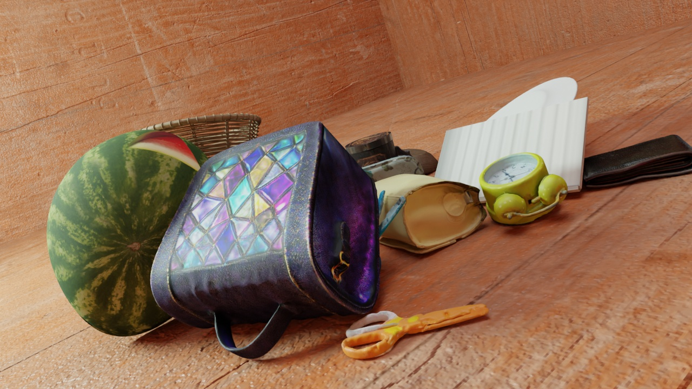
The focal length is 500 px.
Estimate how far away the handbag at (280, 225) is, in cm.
51.1
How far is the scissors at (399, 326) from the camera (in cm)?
42.0
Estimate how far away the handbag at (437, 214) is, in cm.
61.0
